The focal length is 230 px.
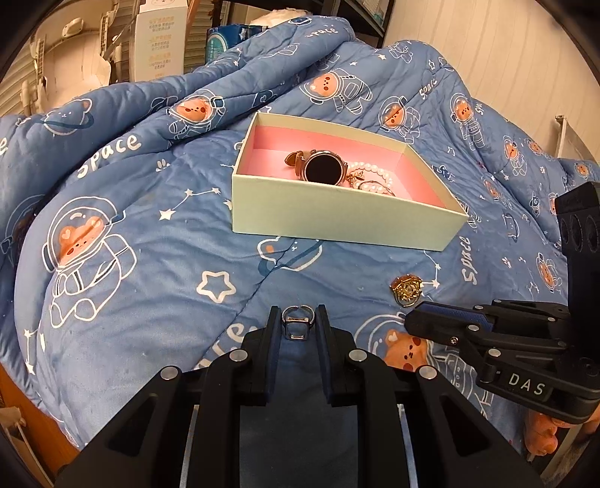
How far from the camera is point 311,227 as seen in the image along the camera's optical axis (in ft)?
0.55

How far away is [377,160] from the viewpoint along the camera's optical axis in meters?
0.28

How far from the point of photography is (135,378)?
79 millimetres

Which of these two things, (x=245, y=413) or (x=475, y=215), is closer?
(x=245, y=413)

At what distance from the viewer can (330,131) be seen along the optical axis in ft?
0.81

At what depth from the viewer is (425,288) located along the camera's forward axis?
0.540ft

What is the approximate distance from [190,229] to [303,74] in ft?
1.16

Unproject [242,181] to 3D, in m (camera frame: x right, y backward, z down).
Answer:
(-0.035, -0.133, -0.043)

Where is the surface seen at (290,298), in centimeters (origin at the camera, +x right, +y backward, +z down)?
(-0.6, -13.8, 2.8)

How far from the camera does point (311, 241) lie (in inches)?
6.84

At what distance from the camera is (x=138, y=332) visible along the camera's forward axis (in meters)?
0.10

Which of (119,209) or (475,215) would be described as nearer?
(119,209)

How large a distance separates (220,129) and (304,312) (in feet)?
0.92

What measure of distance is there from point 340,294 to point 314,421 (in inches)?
3.21

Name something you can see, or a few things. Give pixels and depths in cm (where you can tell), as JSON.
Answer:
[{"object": "silver ring", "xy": [296, 327]}, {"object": "watch", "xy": [323, 169], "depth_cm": 20.6}, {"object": "pink-lined box", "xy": [338, 222], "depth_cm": 16.4}]

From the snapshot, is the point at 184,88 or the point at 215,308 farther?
the point at 184,88

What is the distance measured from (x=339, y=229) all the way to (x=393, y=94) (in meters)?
0.32

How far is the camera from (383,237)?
17.8cm
